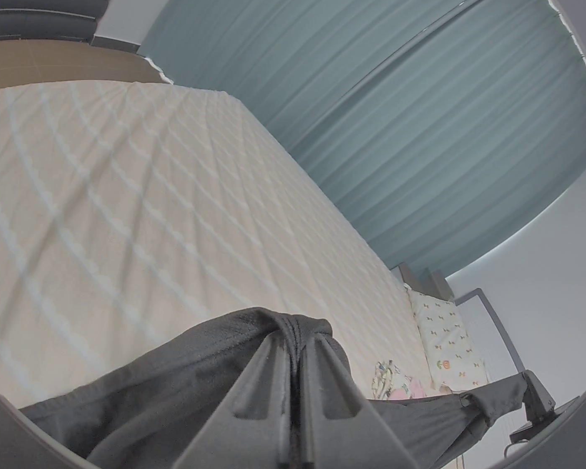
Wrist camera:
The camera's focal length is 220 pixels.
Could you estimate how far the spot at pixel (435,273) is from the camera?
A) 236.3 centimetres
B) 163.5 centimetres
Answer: B) 163.5 centimetres
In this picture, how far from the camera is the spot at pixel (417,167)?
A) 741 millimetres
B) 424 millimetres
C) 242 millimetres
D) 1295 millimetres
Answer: D) 1295 millimetres
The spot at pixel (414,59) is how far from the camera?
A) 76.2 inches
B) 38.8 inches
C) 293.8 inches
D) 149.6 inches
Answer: B) 38.8 inches
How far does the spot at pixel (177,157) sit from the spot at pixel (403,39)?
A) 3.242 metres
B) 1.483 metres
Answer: B) 1.483 metres
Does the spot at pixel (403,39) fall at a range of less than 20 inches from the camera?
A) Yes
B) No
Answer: B) No
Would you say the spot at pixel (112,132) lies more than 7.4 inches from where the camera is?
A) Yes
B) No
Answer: A) Yes
